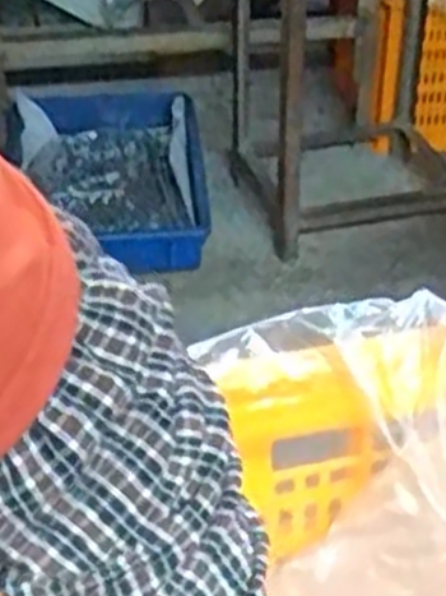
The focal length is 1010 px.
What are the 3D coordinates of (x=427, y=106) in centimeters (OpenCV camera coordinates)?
(34.6, -32.3, 169.9)

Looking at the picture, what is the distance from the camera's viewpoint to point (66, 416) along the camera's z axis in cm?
29.4

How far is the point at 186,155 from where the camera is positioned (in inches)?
67.12

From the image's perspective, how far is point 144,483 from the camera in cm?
32.7

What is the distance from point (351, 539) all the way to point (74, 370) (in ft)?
0.692

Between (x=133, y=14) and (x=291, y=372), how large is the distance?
5.672 feet

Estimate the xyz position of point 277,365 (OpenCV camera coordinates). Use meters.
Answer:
(0.024, 0.030, 0.440)

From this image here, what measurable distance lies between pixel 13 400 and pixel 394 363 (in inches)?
8.22

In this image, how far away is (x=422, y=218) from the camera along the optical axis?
59.16 inches

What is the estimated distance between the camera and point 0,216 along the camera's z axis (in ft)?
0.903

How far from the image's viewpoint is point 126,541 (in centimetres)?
32.7

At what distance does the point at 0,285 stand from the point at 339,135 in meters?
1.493

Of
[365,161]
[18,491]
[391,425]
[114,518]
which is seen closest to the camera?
[18,491]

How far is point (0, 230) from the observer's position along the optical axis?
0.275 meters

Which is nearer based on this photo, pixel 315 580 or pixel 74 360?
pixel 74 360

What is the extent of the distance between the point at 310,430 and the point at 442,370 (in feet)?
0.215

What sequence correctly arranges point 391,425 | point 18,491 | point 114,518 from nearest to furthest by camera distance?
point 18,491
point 114,518
point 391,425

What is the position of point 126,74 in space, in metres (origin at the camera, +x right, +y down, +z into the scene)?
(-0.173, -0.403, 1.861)

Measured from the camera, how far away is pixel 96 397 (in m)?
0.301

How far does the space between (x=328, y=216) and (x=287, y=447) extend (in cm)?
104.6

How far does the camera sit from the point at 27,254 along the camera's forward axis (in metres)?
0.286

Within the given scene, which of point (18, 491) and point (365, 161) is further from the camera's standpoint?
point (365, 161)

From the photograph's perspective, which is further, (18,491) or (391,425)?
(391,425)
